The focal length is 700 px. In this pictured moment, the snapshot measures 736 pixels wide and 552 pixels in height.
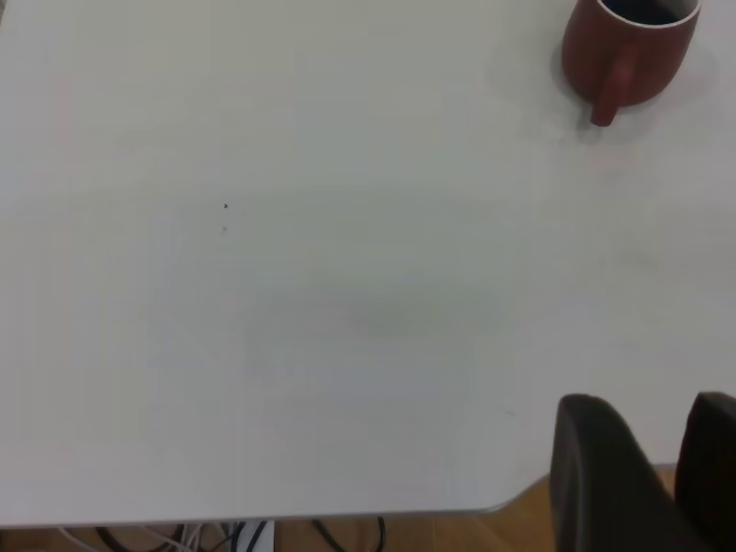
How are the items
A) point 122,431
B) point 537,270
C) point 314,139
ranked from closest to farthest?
point 122,431 < point 537,270 < point 314,139

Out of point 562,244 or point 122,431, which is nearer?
point 122,431

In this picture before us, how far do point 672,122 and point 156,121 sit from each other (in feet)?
1.37

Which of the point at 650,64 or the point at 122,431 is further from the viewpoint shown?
the point at 650,64

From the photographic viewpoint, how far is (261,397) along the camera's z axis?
1.574 ft

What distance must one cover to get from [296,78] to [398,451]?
32.6cm

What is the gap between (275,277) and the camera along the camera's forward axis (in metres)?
0.52

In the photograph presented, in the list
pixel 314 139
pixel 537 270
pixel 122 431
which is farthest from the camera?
pixel 314 139

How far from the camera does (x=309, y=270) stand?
52.1 cm

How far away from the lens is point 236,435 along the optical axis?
469mm

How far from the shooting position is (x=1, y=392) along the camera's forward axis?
48.4 cm

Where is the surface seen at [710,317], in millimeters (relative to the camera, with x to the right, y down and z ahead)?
(235, 24, 499)

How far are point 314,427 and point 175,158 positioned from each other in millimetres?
249

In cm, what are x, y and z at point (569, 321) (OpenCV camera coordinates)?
(13.7, 2.6, 50.0)

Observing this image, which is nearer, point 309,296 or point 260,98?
point 309,296

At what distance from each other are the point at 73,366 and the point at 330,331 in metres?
0.18

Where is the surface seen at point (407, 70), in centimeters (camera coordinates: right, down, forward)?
(2.7, -18.2, 60.1)

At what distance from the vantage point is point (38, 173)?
562mm

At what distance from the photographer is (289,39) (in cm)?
61.8

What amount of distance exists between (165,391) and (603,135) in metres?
0.39

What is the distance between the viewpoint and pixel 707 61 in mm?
599

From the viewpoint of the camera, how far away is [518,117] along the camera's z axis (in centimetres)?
57.8

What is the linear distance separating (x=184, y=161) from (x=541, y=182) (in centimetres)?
28.2
